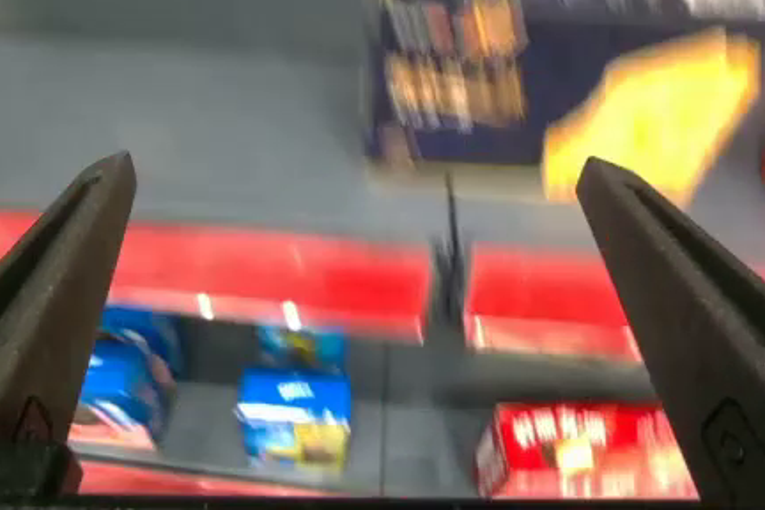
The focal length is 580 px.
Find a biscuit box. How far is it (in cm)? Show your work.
Location: (293, 409)
Edges: (235, 413), (350, 424)
Span in the image = sqrt((350 - 235)^2 + (424 - 413)^2) = 116 px
True span: about 9.8 cm
Depth = focal length * true span / span in the image = 580 * 9.8 / 116 = 49.0 cm
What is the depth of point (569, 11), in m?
0.220
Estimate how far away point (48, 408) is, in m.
0.082
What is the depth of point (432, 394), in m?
0.614
